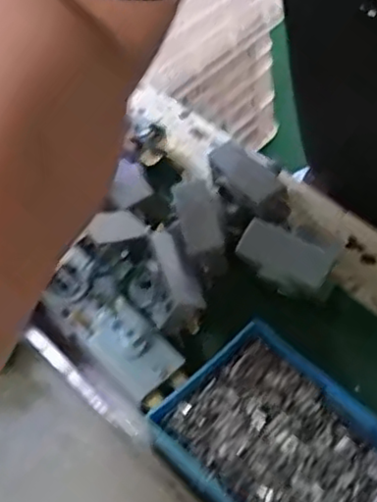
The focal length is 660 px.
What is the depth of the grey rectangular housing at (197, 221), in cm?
34.5
